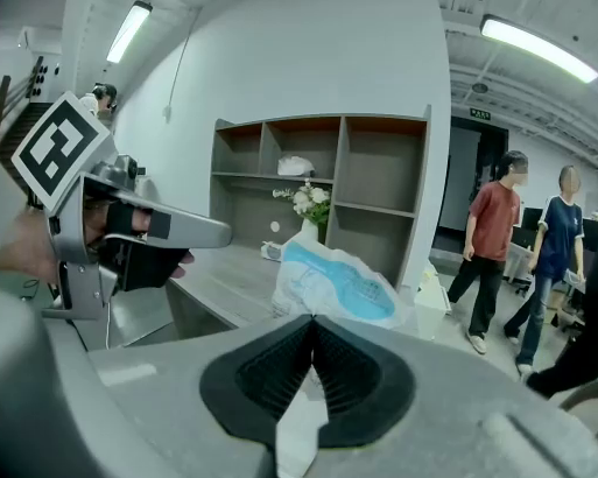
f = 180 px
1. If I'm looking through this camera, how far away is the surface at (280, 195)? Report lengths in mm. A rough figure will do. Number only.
585
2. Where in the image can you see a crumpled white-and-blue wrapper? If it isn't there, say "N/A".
(337, 279)
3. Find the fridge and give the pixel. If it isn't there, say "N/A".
N/A
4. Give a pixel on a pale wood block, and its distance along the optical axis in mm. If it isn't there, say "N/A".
N/A
